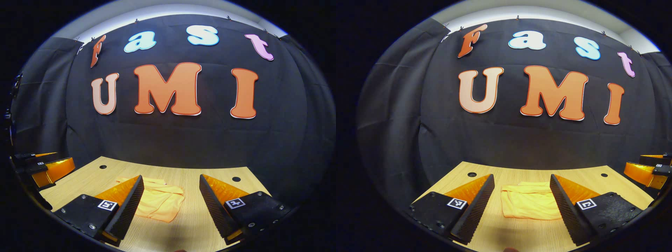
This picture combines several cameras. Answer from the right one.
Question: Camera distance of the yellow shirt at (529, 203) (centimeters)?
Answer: 37.1 centimeters

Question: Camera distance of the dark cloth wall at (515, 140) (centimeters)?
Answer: 64.8 centimeters

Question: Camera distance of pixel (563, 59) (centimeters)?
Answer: 47.9 centimeters

